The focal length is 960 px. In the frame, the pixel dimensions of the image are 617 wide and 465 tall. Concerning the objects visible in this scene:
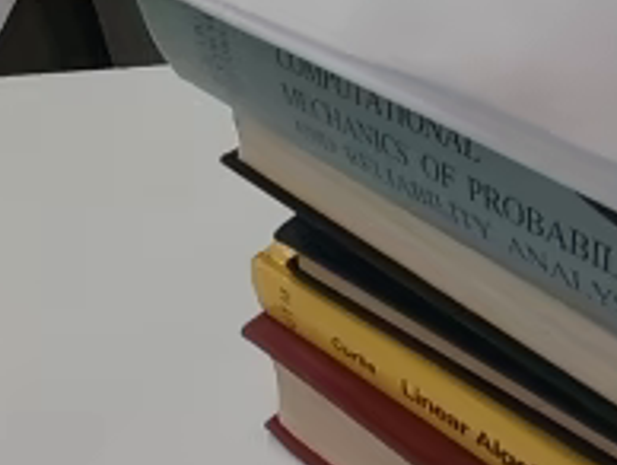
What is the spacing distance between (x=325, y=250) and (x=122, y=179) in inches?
7.81

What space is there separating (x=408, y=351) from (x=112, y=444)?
12.3 cm

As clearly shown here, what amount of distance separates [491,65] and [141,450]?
0.703 feet

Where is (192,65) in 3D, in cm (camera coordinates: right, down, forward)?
(-2.8, -4.1, 23.6)

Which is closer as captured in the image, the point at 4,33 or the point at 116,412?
the point at 116,412

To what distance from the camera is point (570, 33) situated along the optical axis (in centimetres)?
15.8

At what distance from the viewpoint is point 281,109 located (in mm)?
212

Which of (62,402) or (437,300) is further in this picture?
(62,402)

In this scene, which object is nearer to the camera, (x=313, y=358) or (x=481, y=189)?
(x=481, y=189)

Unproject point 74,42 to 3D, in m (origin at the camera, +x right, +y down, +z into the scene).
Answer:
(-0.270, -0.219, 1.123)

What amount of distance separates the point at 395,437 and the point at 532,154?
135 mm

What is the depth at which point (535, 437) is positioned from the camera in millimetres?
230

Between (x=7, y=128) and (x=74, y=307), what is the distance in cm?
15.0

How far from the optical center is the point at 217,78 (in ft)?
0.750

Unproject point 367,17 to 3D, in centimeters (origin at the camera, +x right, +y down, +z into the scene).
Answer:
(1.1, -4.0, 17.5)

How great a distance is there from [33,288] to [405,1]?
10.33 inches

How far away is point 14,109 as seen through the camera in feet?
1.671

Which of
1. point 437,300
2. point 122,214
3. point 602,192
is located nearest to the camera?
point 602,192

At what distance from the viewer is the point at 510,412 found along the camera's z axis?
0.778ft

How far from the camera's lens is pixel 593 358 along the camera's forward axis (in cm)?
18.4

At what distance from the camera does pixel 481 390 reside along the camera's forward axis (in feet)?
0.799

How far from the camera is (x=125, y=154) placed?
461 millimetres

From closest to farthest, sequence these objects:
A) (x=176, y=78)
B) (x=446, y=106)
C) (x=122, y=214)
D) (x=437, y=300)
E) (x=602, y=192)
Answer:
(x=602, y=192) < (x=446, y=106) < (x=437, y=300) < (x=122, y=214) < (x=176, y=78)
